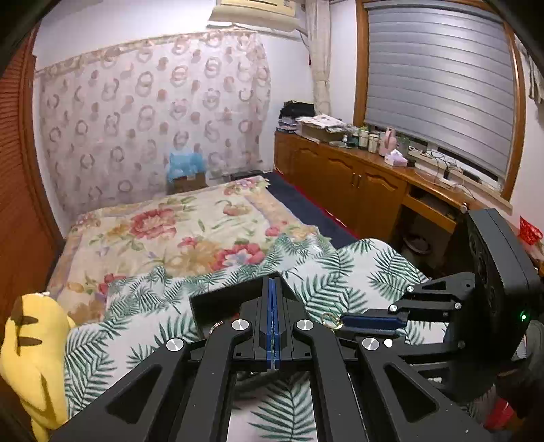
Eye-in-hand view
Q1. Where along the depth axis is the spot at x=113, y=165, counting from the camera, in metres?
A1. 1.42

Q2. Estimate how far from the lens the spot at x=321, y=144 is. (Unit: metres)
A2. 1.62

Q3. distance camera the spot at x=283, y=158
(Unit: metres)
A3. 2.14

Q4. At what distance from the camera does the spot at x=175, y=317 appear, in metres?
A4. 0.27

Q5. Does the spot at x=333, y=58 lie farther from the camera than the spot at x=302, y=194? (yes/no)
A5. Yes

